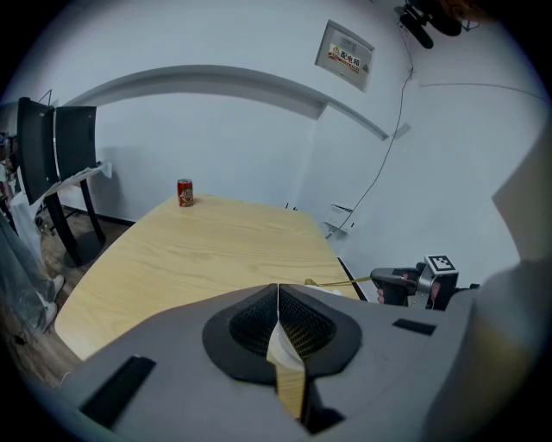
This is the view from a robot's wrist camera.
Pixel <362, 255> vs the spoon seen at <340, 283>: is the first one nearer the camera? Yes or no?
No.

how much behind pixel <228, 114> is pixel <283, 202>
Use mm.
411

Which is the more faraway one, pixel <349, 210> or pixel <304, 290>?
pixel <349, 210>

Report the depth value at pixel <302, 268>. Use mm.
300

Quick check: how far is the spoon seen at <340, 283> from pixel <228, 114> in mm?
1150

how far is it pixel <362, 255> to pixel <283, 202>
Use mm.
962

